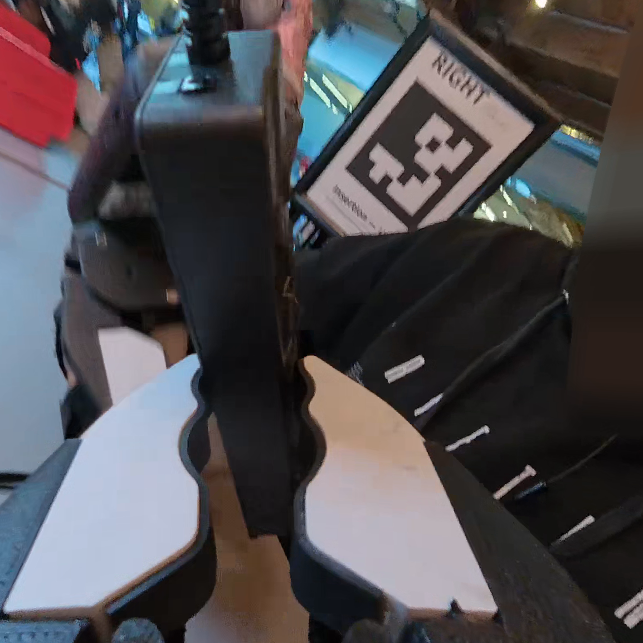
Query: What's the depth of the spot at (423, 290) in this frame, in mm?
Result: 440 mm
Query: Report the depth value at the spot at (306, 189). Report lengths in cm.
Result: 79.4 cm
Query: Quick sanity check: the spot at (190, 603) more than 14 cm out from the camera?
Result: No
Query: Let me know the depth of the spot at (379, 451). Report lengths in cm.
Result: 9.1 cm
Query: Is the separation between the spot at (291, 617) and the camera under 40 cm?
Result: Yes
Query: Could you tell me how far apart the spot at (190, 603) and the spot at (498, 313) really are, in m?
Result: 0.368 m
